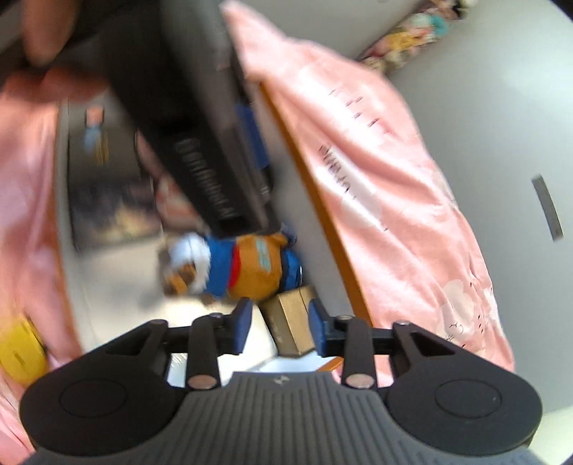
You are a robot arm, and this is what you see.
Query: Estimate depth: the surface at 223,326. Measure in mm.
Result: 101 mm from the camera.
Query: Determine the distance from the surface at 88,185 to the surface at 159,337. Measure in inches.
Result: Close to 8.8 in.
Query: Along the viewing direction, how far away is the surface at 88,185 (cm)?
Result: It's about 21.2 cm away.
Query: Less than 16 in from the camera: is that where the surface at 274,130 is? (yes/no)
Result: Yes
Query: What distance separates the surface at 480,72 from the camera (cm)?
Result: The depth is 114.5 cm.
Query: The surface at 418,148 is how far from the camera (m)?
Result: Roughly 0.766 m.
